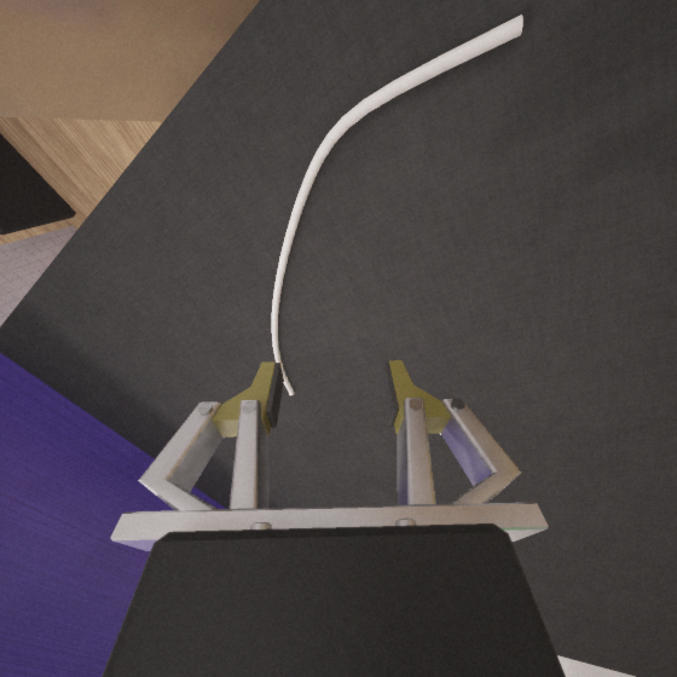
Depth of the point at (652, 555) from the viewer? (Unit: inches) around 12.6 inches
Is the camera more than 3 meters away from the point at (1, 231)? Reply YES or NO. NO
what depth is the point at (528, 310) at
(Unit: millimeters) around 176 millimeters
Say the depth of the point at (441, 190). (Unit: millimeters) around 147 millimeters
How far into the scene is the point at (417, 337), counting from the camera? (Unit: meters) around 0.212 meters
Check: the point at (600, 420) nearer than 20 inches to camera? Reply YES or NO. YES
